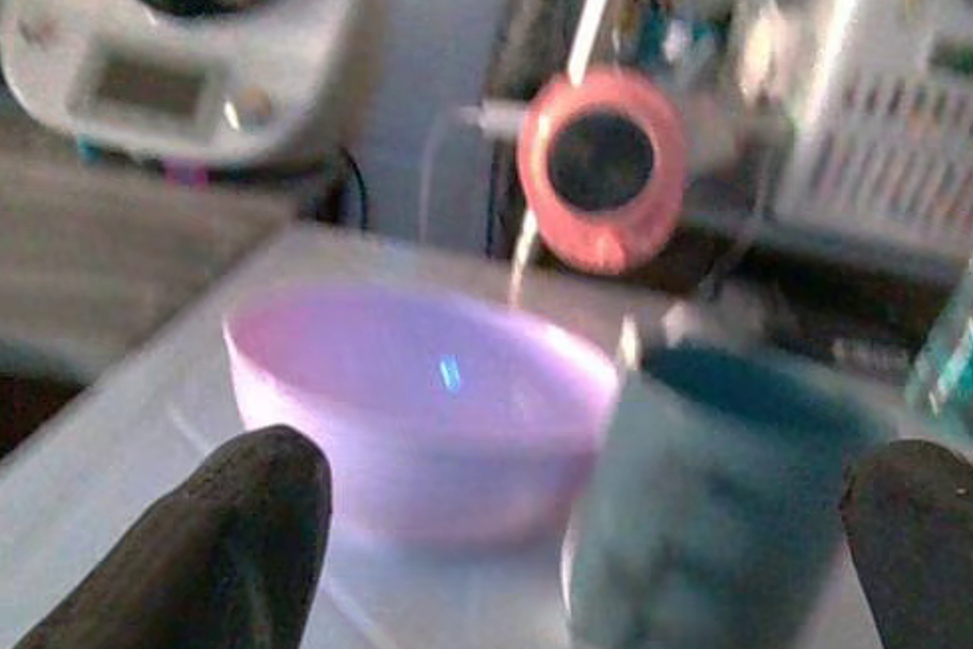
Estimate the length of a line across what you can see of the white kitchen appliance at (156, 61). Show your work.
Actual span ≈ 28.7 cm
Endpoints: (2, 61), (351, 61)
Span in the image = 351 - 2 = 349 px
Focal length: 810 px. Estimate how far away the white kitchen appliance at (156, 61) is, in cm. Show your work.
Depth = focal length · actual span / span in the image = 810 · 28.7 / 349 = 66.6 cm
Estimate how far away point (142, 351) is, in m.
0.380
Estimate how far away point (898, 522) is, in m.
0.088
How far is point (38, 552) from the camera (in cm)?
23.3
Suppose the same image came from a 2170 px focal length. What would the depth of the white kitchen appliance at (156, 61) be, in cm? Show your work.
Depth = focal length · actual span / span in the image = 2170 · 28.7 / 349 = 178.4 cm
